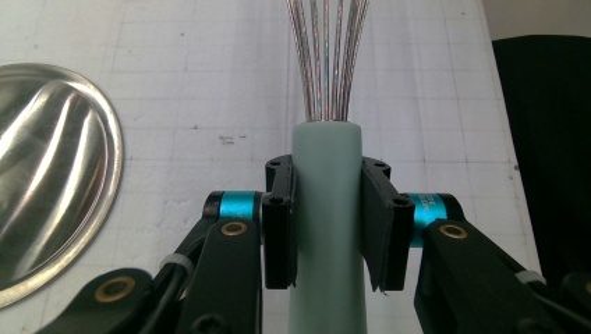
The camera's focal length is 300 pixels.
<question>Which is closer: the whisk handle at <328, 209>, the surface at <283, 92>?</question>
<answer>Going with the whisk handle at <328, 209>.</answer>
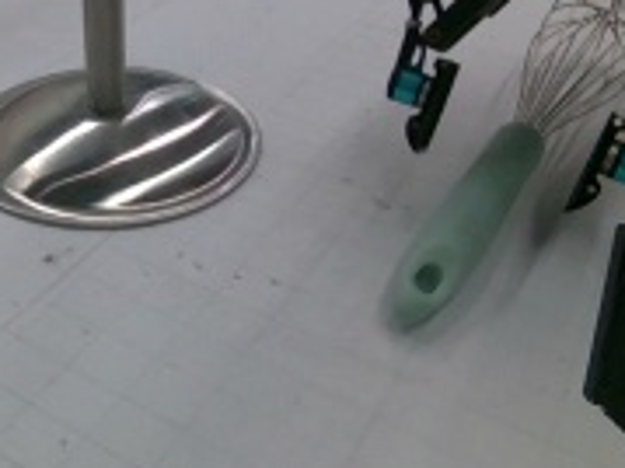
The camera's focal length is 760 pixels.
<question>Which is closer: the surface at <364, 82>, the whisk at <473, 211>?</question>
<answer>Going with the whisk at <473, 211>.</answer>
